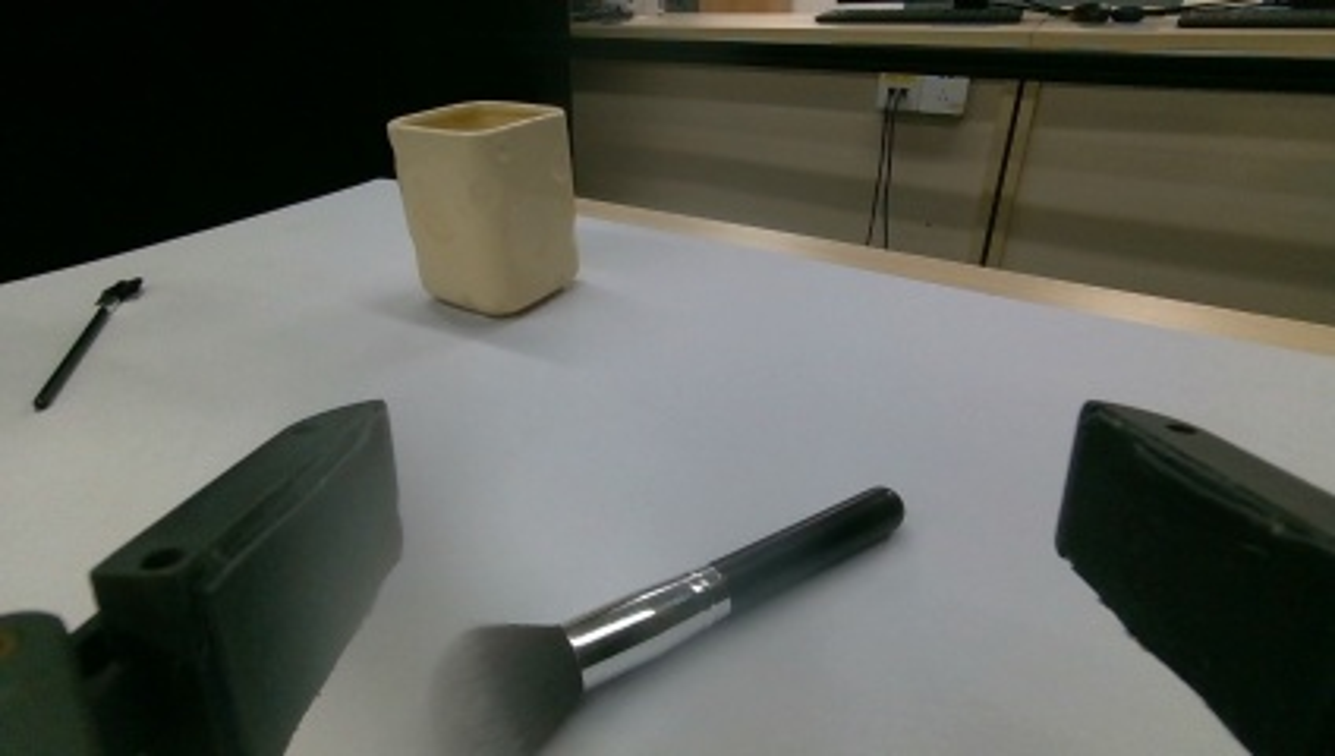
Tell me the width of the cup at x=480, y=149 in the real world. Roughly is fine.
The cup at x=480, y=149 measures 4 inches across.
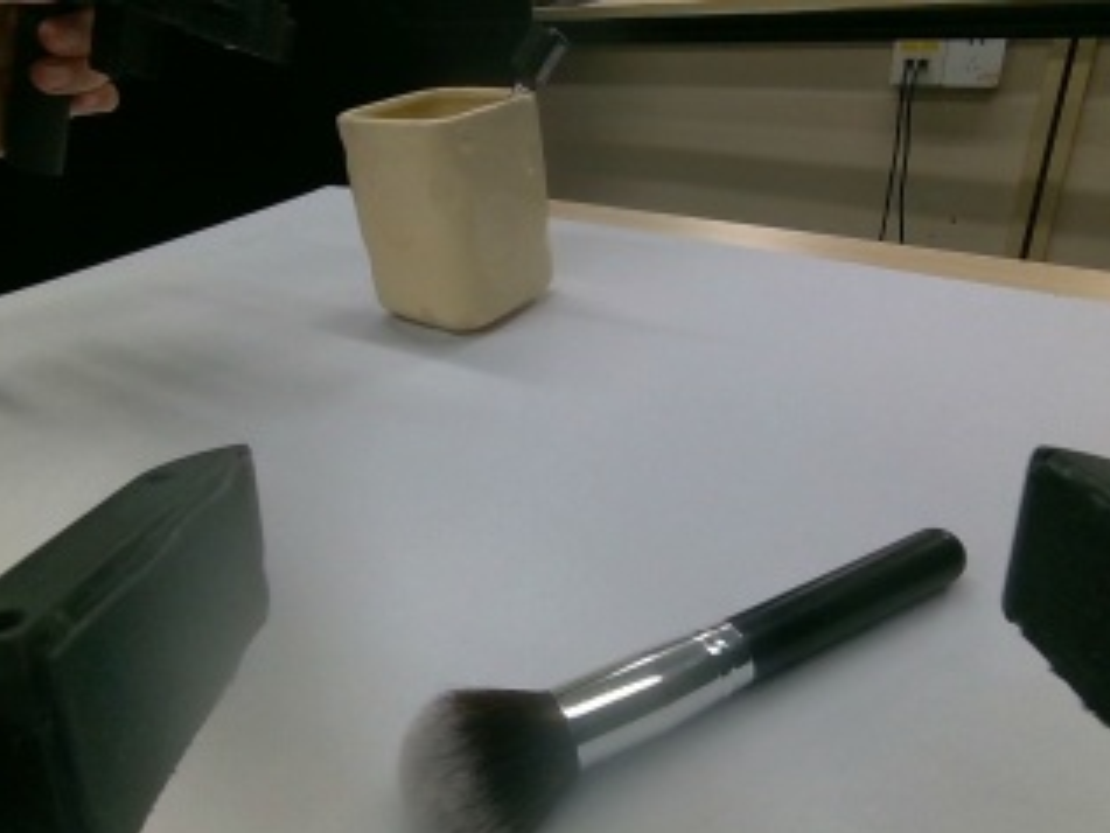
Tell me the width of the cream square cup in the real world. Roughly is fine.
The cream square cup measures 4 inches across.
